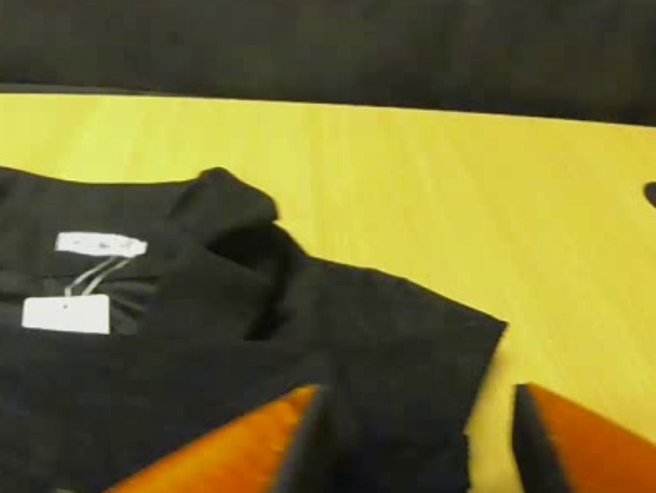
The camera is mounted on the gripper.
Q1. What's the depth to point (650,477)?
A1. Depth: 8.3 cm.

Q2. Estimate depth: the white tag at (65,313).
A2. Roughly 24.4 cm from the viewpoint.

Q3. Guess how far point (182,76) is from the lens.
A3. 45.1 cm.

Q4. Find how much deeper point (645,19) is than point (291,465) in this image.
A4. 28.6 cm more distance.

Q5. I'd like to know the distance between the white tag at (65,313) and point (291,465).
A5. Close to 18.1 cm.

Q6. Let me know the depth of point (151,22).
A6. That's 40.7 cm.

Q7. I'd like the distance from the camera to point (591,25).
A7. Depth: 40.7 cm.

